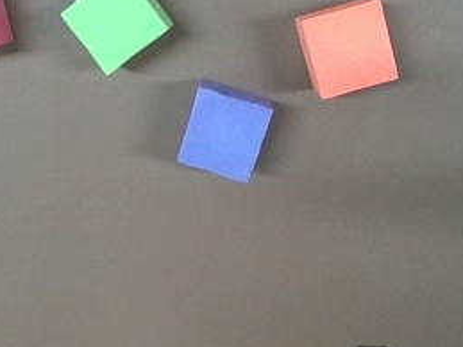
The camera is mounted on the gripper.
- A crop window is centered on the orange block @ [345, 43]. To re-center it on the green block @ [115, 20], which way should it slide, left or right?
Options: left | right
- left
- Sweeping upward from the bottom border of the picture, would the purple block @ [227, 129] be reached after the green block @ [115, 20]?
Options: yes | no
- no
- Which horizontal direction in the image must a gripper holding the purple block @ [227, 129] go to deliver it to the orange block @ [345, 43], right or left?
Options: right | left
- right
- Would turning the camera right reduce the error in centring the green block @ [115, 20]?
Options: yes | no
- no
